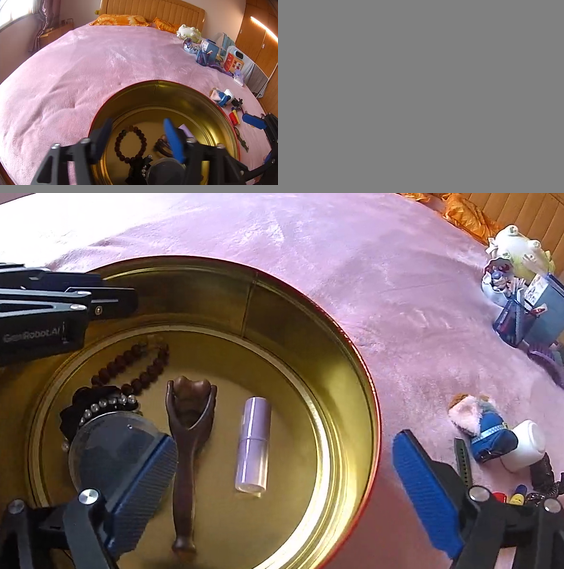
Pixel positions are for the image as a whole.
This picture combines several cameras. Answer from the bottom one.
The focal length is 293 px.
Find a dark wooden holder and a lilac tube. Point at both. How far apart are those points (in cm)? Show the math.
Dark wooden holder: pixel (186, 448), depth ≈ 17.8 cm
Lilac tube: pixel (254, 446), depth ≈ 20.6 cm
Offset across the image ≈ 4.3 cm
Depth offset = 20.6 − 17.8 = 2.8 cm
Straight-line distance = √(offset across the image² + depth offset²) = √(4.3² + 2.8²) = 5.1 cm
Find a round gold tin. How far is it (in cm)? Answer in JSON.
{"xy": [283, 305], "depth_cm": 25.4}
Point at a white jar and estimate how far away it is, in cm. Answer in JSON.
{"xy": [526, 446], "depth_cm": 25.9}
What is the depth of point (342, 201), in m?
0.80
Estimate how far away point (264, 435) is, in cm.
21.4
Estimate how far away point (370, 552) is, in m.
0.18
